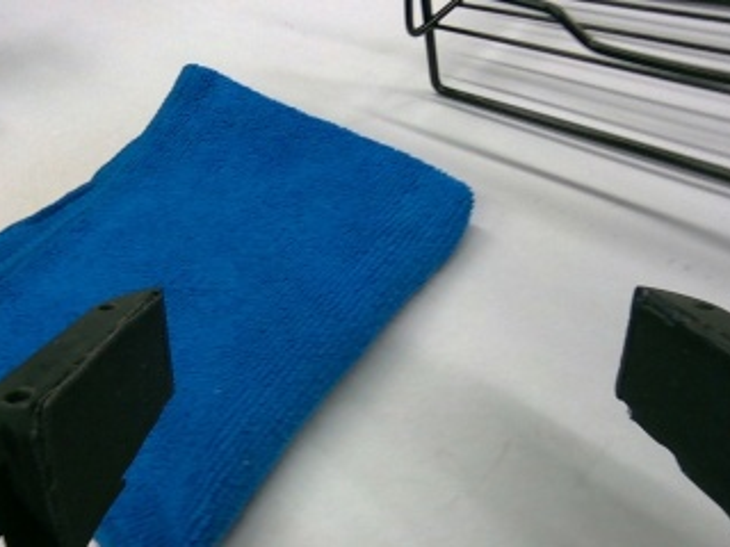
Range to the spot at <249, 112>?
Somewhere near 0.215 m.
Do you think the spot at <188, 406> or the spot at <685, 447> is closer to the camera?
The spot at <685, 447> is in front.
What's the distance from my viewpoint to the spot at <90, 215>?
The depth is 0.207 m.
